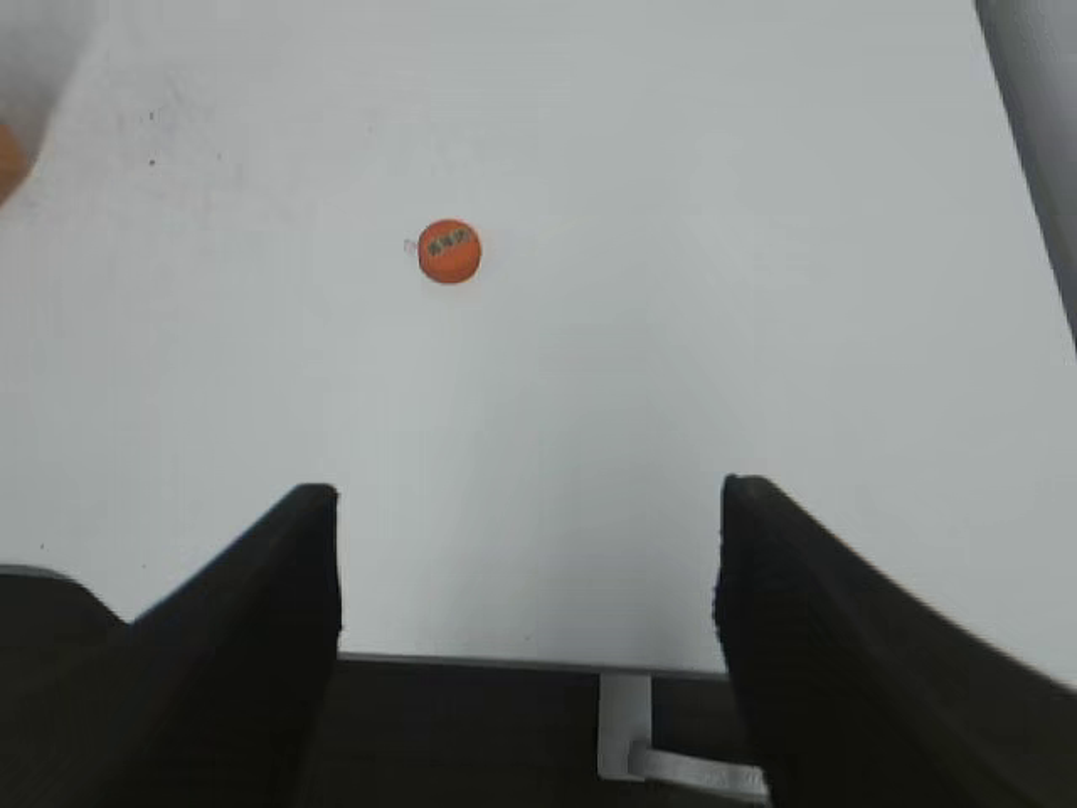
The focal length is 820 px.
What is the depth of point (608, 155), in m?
0.42
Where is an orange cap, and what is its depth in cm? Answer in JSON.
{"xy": [450, 251], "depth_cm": 37.5}
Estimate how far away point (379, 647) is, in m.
0.30
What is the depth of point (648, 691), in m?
0.34
